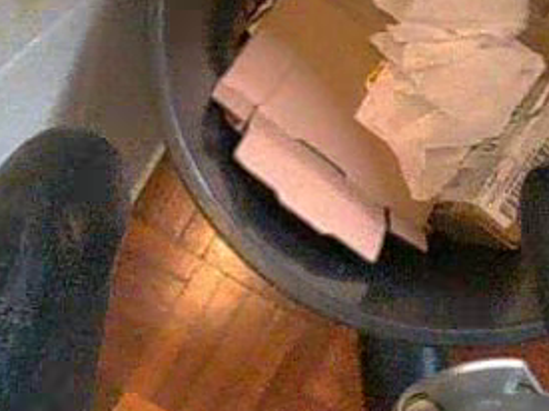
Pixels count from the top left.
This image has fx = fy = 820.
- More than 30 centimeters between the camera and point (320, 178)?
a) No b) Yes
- b
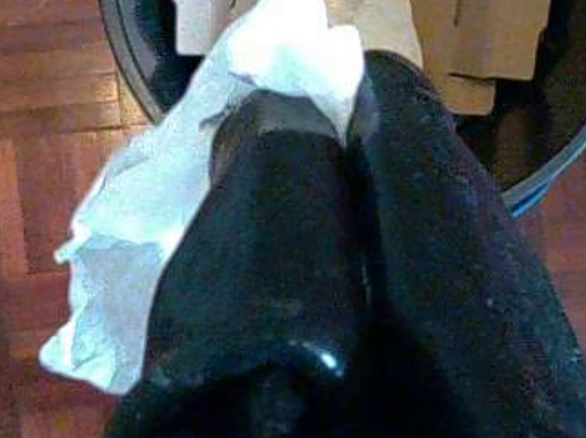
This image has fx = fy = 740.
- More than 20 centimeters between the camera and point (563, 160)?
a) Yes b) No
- a
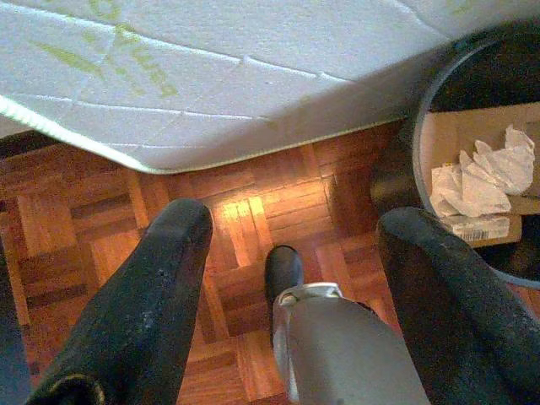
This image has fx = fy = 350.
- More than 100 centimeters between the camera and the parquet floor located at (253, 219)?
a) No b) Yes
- a
